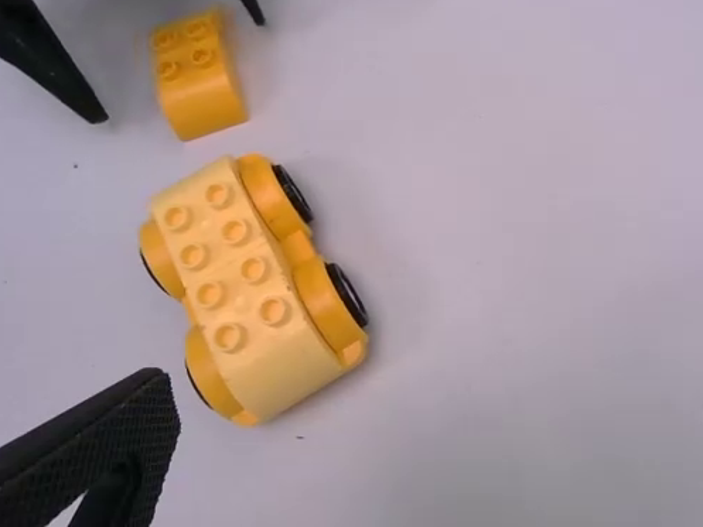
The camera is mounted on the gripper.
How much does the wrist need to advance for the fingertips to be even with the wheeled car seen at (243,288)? 8.0 centimetres
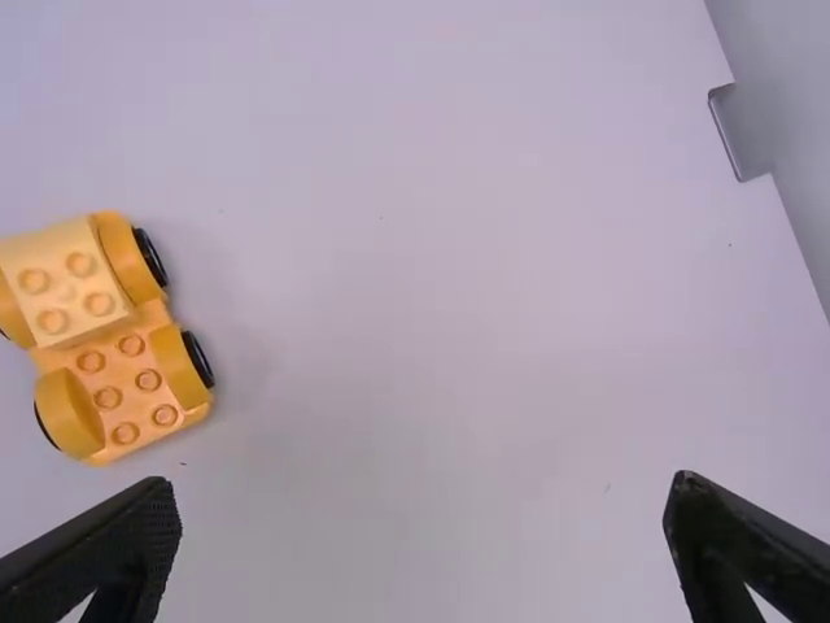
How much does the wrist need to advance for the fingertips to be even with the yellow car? 10.8 centimetres
